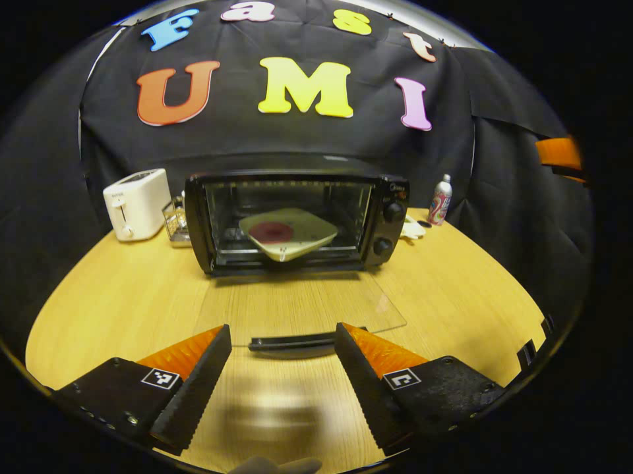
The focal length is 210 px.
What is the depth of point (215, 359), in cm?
10.4
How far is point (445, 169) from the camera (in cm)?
67.7
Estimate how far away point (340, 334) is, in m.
0.130
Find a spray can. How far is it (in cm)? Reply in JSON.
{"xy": [440, 201], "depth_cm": 48.6}
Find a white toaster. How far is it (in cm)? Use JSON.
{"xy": [136, 196], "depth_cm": 35.6}
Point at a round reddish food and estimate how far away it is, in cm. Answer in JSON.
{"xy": [271, 232], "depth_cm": 34.1}
